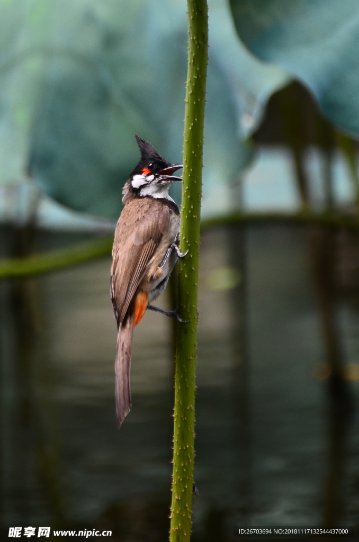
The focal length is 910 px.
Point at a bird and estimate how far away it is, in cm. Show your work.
Pixel: (141, 255)
Edges: (119, 427), (152, 145)
Apparent size = sqrt((152 - 119)^2 + (427 - 145)^2) = 284 px
Physical size ≈ 18.8 cm
Distance from the camera = focal length * physical size / apparent size = 910 * 18.8 / 284 = 60.2 cm
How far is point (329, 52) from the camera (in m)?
0.701
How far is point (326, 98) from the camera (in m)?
0.665
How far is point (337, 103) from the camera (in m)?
0.662
